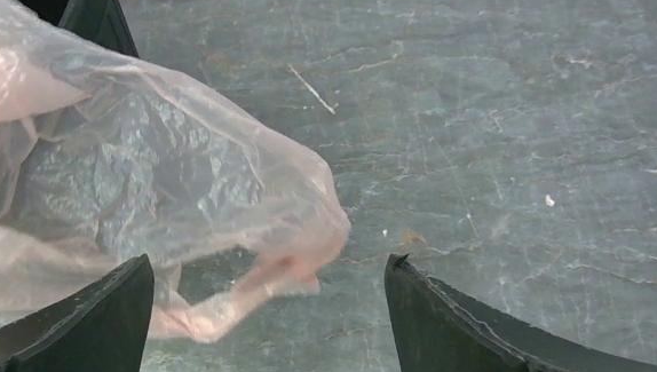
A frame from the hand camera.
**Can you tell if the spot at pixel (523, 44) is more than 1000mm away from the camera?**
no

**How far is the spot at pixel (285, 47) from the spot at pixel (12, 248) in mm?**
381mm

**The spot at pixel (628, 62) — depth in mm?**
501mm

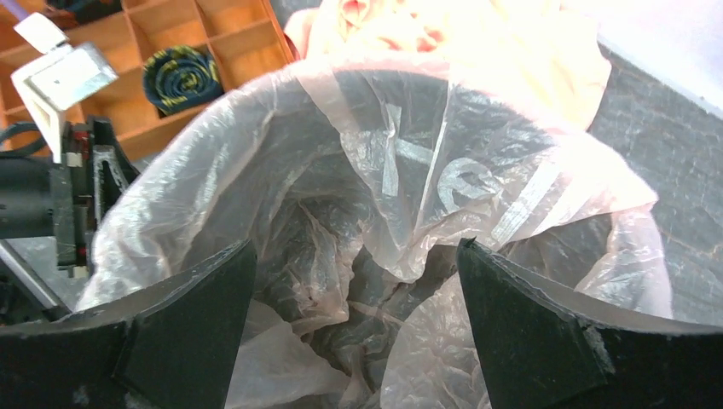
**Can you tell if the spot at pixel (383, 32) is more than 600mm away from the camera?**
no

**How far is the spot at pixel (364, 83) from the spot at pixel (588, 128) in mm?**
410mm

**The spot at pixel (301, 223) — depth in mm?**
288mm

